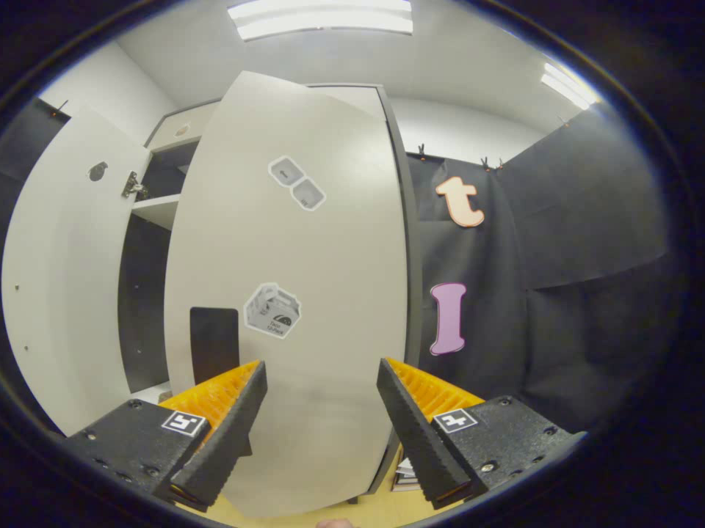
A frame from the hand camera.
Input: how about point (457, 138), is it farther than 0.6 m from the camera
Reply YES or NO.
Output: YES
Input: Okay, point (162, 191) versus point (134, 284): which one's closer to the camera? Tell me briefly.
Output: Point (134, 284) sits closer.
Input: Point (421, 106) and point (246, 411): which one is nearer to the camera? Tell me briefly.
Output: Point (246, 411), by the look of it.
